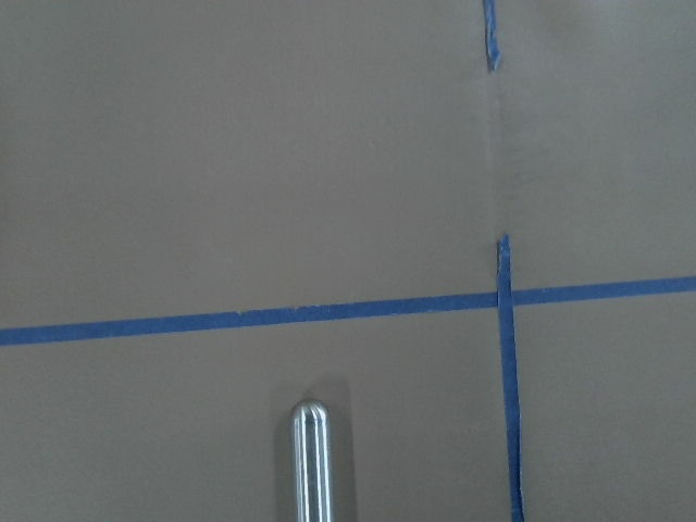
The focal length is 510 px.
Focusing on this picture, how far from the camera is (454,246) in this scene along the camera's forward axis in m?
0.319

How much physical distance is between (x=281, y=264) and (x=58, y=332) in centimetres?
13.6

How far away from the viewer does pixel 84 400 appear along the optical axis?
29.9 centimetres

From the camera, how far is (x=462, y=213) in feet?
1.048

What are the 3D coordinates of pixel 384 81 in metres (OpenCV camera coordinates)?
(0.022, -0.114, 0.315)

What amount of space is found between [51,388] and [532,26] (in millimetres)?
370

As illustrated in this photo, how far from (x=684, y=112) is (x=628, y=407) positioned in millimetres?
198

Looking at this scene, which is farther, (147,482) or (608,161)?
(608,161)

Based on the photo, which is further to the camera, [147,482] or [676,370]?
[676,370]

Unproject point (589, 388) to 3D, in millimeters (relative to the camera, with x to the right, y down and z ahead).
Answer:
(156, 81, 328)

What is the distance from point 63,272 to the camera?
298mm

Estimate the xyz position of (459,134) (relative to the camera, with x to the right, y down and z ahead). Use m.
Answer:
(0.070, -0.082, 0.319)

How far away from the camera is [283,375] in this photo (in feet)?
1.016

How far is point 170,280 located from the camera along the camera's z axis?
0.995ft

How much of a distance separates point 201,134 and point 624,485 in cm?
35.1

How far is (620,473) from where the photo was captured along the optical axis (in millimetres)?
330

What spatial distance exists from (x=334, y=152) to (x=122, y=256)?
14.1cm

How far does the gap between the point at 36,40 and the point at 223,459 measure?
272 millimetres

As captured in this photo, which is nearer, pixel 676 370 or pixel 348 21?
pixel 348 21

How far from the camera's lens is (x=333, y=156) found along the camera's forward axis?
1.023 ft

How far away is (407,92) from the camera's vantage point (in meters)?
0.316
